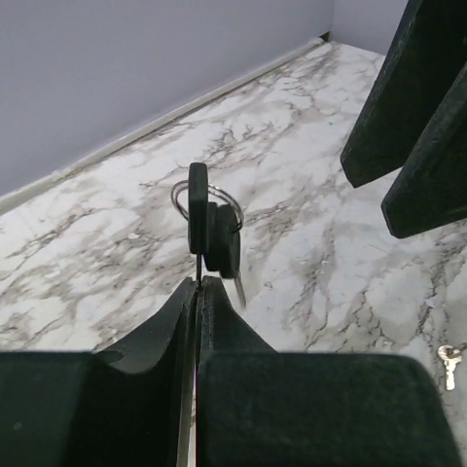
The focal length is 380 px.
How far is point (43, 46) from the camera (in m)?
0.424
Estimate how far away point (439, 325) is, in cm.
29.8
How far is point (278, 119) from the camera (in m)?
0.520
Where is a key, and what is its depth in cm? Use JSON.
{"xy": [449, 354], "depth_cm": 28.2}
